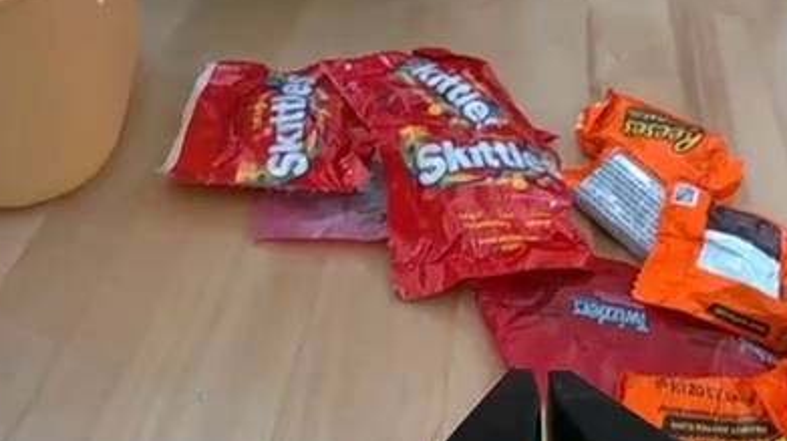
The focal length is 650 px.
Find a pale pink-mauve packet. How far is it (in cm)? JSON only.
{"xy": [296, 216], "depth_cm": 22.9}
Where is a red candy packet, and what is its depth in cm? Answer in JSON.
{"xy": [566, 317], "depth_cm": 21.5}
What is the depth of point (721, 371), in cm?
20.9
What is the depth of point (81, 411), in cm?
17.8
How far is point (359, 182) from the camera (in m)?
0.232
